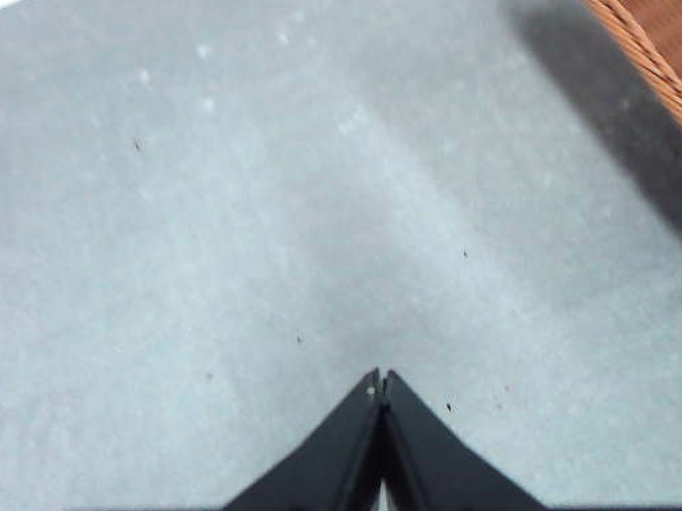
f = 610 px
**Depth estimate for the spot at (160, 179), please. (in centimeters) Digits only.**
57.1

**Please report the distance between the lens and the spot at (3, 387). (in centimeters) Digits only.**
49.9

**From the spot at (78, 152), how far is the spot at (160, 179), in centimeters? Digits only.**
9.7

